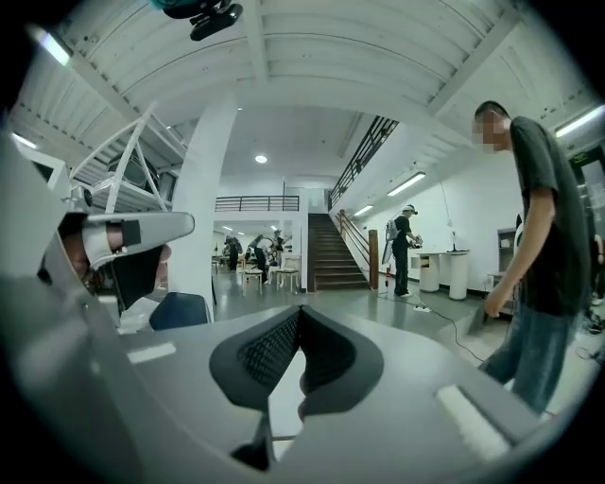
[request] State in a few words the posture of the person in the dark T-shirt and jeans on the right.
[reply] Upright, leaning slightly forward
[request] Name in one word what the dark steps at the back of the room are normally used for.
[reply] Climbing
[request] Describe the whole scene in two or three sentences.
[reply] A fisheye view looks past a gripper with dark, textured fingertips into a bright indoor workspace with white walls and a staircase leading to an upper level. A person in a dark T-shirt and jeans is close by on the right, and another in dark clothes and a cap stands by a white table farther back. More people and some tables and stools can be seen in the background.
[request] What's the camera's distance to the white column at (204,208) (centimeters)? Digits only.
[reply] 91
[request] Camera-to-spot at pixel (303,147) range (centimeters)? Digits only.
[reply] 525
